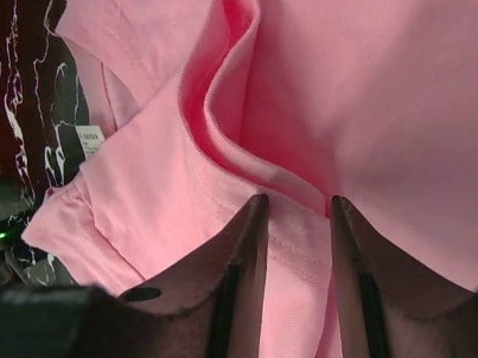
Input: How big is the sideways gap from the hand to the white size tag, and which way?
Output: left 4.4 in
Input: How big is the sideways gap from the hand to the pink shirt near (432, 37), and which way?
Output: right 1.4 in
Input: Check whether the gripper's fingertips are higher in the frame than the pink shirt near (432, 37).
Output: no
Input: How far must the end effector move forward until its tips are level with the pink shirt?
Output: about 0.9 in
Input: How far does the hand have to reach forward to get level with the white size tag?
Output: about 3.2 in
